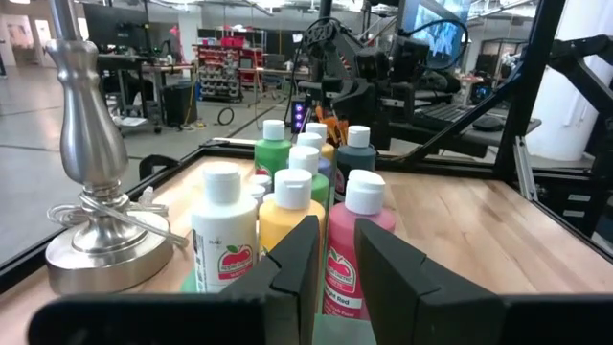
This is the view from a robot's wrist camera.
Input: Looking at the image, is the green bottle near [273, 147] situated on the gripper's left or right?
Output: left
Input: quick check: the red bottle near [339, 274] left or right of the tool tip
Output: right
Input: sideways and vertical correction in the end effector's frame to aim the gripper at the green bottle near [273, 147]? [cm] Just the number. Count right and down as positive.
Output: -5.9, 5.0
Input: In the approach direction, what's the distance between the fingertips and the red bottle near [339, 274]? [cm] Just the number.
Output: 9.3
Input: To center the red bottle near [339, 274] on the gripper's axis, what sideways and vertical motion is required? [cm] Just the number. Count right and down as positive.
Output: 1.2, 9.1
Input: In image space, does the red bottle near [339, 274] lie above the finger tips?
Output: no
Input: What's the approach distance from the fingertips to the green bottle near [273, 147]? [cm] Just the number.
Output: 30.4
